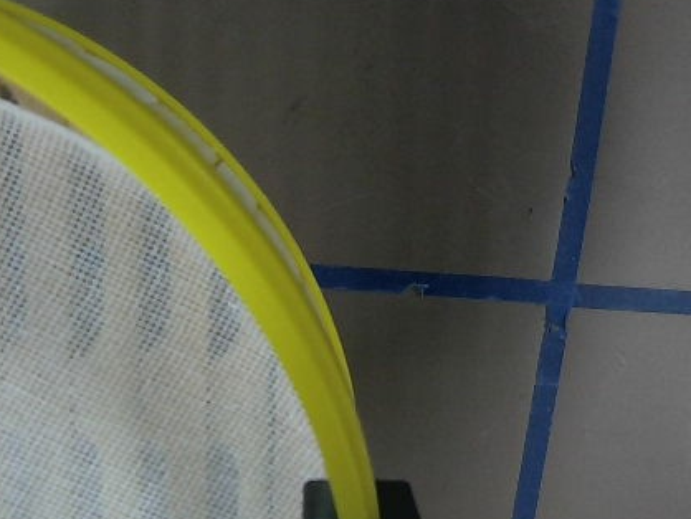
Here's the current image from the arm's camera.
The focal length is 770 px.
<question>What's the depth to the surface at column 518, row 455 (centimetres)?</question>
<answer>Approximately 33.0 centimetres.</answer>
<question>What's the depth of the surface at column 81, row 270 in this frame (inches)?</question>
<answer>The depth is 6.5 inches.</answer>
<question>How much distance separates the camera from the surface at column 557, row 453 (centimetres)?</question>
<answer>That's 33.1 centimetres.</answer>
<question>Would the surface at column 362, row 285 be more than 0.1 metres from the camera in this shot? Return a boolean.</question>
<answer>true</answer>
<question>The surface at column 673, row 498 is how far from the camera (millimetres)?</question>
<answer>Somewhere near 339 millimetres.</answer>
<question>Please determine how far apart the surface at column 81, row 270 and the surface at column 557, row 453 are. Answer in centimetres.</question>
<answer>About 23.5 centimetres, straight-line.</answer>
